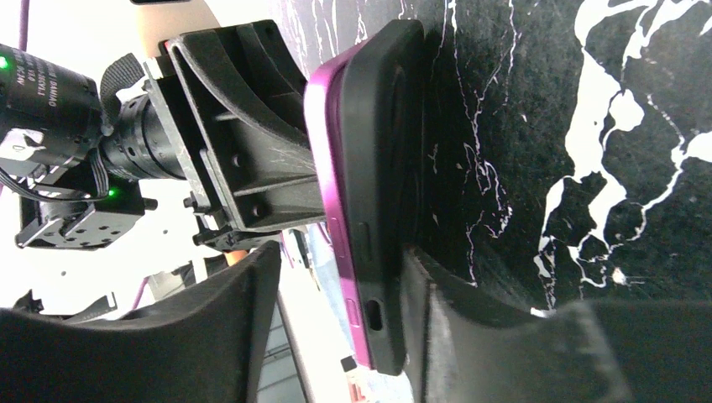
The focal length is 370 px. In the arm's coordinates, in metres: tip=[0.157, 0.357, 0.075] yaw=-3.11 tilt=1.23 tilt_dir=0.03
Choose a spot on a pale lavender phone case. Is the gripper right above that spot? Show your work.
Pale lavender phone case: pixel (322, 94)
Spot straight below the gripper: (459, 210)
Gap right in the image ≈ -0.006 m
Gap up in the image ≈ 0.068 m
Image right, in the arm's axes = (cos(yaw), sin(yaw)) = (cos(-3.11), sin(-3.11)) = (-1.000, -0.032)
Image up, in the arm's axes = (-sin(yaw), cos(yaw)) = (0.032, -1.000)
Move = gap right × image right + gap up × image up = -0.006 × (-1.000, -0.032) + 0.068 × (0.032, -1.000) = (0.008, -0.068) m
Target = tip + move = (0.157, 0.357) + (0.008, -0.068) = (0.165, 0.289) m
Distance to move = √(0.008² + (-0.068)²) = 0.068 m
Lined up (within 0.02 m)? 0.068 ≥ 0.02, so no
